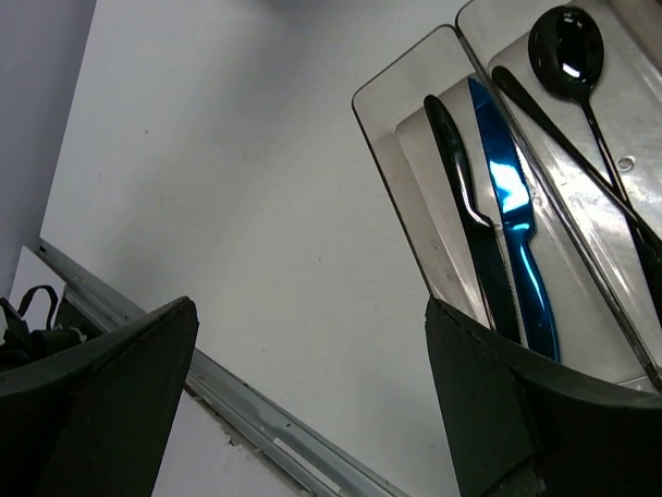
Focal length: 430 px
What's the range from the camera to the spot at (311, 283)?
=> 36.6 centimeters or so.
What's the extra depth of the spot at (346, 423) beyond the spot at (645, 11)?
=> 8.1 centimeters.
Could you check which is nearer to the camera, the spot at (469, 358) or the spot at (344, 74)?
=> The spot at (469, 358).
